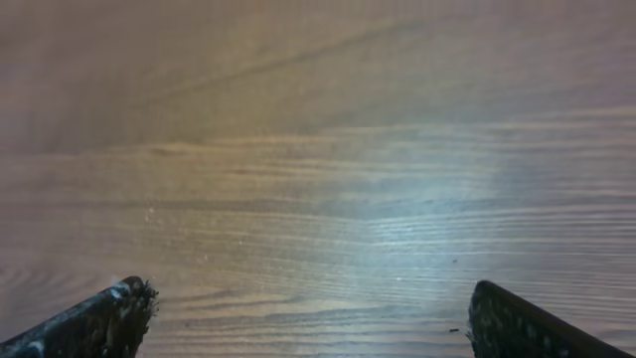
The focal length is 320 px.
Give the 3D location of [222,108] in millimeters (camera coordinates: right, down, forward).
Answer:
(-112, -82, 387)

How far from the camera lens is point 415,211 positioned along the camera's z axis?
0.283 metres

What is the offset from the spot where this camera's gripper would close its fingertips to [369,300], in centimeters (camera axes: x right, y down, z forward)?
(4.6, 7.1, 18.1)

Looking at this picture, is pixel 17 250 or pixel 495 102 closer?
pixel 495 102

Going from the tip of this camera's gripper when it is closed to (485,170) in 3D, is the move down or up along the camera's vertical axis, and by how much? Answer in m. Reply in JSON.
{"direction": "up", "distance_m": 0.041}

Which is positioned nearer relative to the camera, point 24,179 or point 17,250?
point 17,250

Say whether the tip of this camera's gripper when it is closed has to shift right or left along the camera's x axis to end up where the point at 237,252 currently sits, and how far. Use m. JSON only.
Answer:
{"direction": "left", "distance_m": 0.079}

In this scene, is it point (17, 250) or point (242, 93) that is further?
point (17, 250)

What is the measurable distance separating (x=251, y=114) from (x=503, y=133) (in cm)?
25.5

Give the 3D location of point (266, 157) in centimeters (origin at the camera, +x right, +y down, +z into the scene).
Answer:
(-5.2, -2.1, 34.8)

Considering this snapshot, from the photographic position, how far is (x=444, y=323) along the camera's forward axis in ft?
0.829

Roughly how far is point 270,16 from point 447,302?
0.374 meters

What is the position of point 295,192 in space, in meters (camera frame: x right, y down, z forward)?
(-0.020, 0.015, 0.326)

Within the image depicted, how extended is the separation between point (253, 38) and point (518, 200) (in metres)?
0.341

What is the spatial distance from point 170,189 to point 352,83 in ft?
0.792

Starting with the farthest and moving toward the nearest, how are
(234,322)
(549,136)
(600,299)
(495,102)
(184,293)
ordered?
(184,293) → (234,322) → (495,102) → (549,136) → (600,299)

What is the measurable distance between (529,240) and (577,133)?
9.6 centimetres

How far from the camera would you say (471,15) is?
1.039 ft

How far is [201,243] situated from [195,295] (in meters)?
0.053

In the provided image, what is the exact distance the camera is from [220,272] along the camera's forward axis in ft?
1.077

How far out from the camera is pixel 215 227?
0.345 m

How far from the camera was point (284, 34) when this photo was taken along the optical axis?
15.28 inches

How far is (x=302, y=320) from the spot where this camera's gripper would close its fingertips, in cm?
21.6

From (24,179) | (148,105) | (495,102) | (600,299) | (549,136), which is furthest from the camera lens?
(24,179)

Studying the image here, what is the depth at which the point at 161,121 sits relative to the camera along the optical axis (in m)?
0.414

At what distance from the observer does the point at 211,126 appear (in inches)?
15.16

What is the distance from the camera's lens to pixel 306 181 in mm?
325
